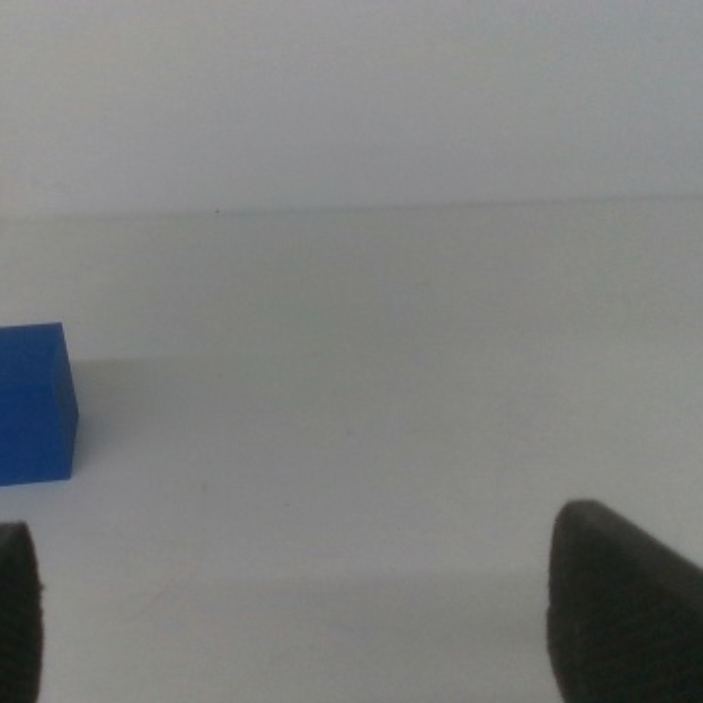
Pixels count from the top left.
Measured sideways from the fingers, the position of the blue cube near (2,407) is 115 mm to the left.
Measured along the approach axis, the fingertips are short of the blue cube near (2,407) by 232 mm.
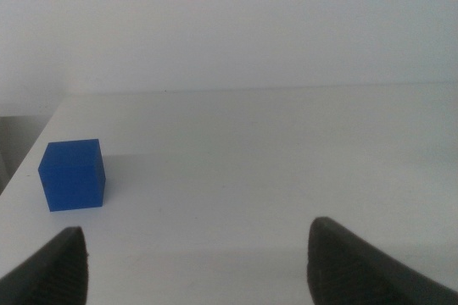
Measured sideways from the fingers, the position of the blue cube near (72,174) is 113 mm to the left.
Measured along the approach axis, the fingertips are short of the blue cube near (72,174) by 233 mm.
